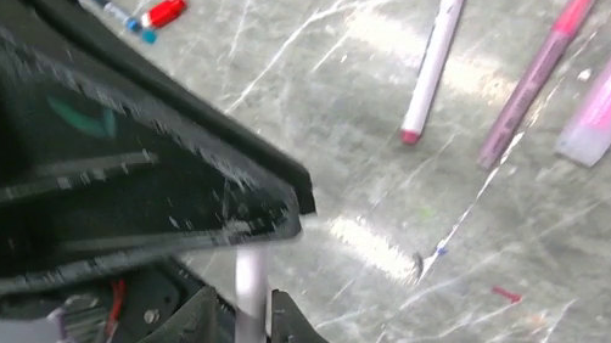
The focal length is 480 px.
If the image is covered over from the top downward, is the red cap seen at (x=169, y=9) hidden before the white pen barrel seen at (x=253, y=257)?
yes
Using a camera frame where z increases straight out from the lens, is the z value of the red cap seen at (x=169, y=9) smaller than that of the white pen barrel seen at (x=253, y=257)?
no
